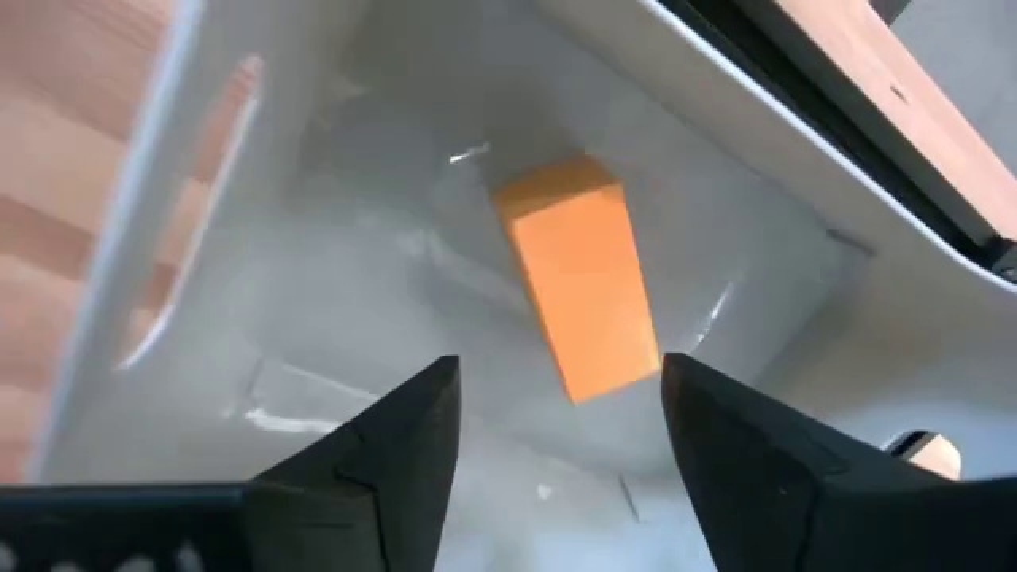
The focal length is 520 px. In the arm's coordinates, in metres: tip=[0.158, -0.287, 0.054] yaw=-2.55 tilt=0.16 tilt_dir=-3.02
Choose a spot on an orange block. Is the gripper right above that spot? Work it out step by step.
Orange block: at (563, 212)
Spot straight below the gripper: (538, 308)
Error right in the image ≈ 0.006 m
Error up in the image ≈ 0.026 m
Image right, in the arm's axes = (cos(yaw), sin(yaw)) = (cos(-2.55), sin(-2.55)) = (-0.830, -0.558)
Image up, in the arm's axes = (-sin(yaw), cos(yaw)) = (0.558, -0.830)
Move = error right × image right + error up × image up = 0.006 × (-0.830, -0.558) + 0.026 × (0.558, -0.830) = (0.010, -0.025) m
Goal = tip + move = (0.158, -0.287) + (0.010, -0.025) = (0.168, -0.312) m
Length of the move = √(0.010² + (-0.025)²) = 0.027 m
Lined up (within 0.02 m)? 0.027 ≥ 0.02, so no
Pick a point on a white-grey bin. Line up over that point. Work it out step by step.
White-grey bin: at (421, 97)
Spot straight below the gripper: (538, 308)
Error right in the image ≈ -0.028 m
Error up in the image ≈ 0.051 m
Image right, in the arm's axes = (cos(yaw), sin(yaw)) = (cos(-2.55), sin(-2.55)) = (-0.830, -0.558)
Image up, in the arm's axes = (-sin(yaw), cos(yaw)) = (0.558, -0.830)
Move = error right × image right + error up × image up = -0.028 × (-0.830, -0.558) + 0.051 × (0.558, -0.830) = (0.052, -0.027) m
Goal = tip + move = (0.158, -0.287) + (0.052, -0.027) = (0.210, -0.314) m
Length of the move = √(0.052² + (-0.027)²) = 0.059 m
Lined up before the move (within 0.02 m)? 0.059 ≥ 0.02, so no
